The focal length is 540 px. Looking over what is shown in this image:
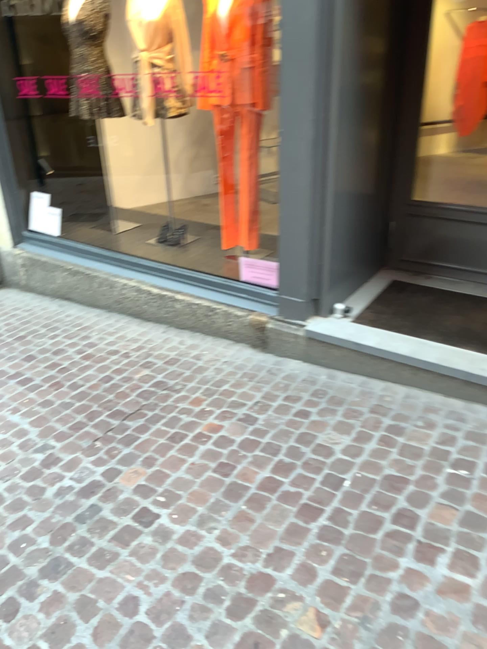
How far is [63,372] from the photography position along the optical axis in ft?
10.5

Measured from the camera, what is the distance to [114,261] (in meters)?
3.93

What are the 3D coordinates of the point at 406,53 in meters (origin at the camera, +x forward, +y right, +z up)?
(3.12, 0.95, 1.54)

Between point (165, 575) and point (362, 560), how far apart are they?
676mm

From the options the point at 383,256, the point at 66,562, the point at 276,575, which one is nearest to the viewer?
the point at 276,575

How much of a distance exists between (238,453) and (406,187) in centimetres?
210

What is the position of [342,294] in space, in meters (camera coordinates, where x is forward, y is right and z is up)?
(3.25, 0.61, 0.14)

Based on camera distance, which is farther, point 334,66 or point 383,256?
point 383,256

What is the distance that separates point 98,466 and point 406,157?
256 centimetres

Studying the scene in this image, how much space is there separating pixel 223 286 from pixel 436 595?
2118 mm

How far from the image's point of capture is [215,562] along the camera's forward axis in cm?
187

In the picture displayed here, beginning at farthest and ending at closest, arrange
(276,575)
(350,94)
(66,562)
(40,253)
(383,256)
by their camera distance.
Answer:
1. (40,253)
2. (383,256)
3. (350,94)
4. (66,562)
5. (276,575)

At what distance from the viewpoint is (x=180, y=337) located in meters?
3.49

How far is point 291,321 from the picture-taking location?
9.87 feet

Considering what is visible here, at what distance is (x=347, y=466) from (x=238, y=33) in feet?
8.06

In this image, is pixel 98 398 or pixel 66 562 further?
pixel 98 398

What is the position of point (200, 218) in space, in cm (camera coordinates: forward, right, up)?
(493, -39, 91)

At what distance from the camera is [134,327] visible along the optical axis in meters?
3.71

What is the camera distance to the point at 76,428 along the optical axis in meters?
2.68

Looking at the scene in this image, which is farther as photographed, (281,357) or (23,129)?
(23,129)

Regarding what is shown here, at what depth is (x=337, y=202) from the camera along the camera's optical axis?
2.93 meters

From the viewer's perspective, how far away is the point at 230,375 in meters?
3.00

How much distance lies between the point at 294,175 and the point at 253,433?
50.5 inches
